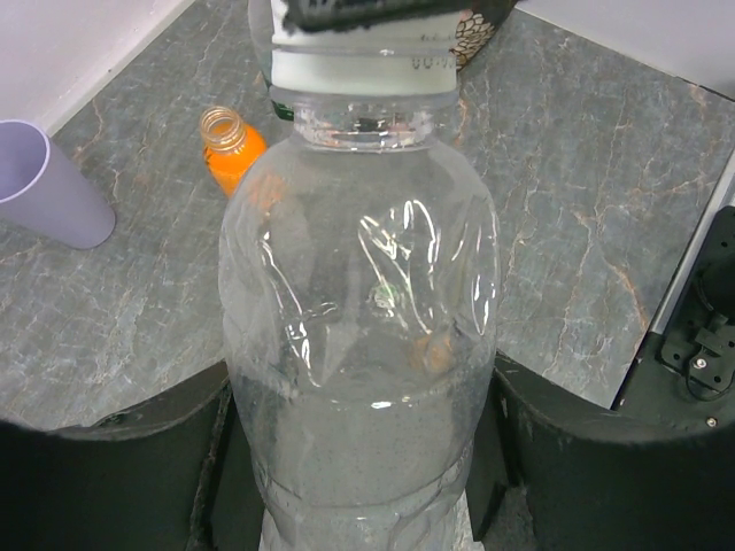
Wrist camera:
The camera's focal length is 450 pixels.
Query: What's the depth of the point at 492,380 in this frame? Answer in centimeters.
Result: 10.0 cm, roughly.
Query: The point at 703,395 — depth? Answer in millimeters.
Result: Looks like 420 mm.
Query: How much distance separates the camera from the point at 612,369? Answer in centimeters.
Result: 43.9 cm.
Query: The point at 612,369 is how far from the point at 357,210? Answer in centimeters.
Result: Roughly 45.2 cm in a straight line.
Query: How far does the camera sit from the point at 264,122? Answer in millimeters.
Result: Approximately 550 mm.
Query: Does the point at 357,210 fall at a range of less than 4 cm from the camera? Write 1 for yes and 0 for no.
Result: 0
